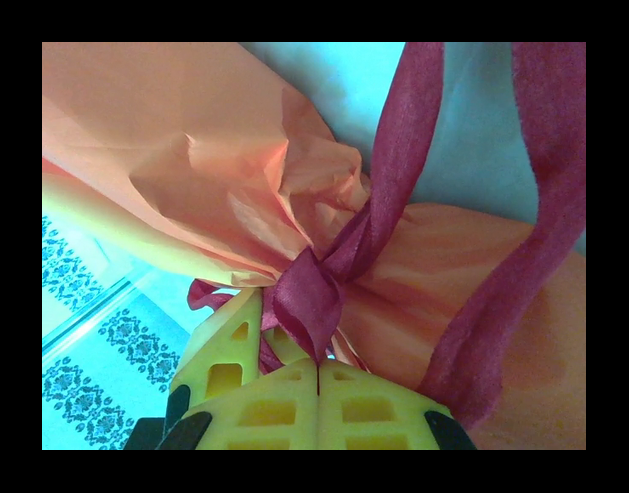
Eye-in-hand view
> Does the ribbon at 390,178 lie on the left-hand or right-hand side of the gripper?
right
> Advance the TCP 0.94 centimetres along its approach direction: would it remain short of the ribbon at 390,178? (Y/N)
Y
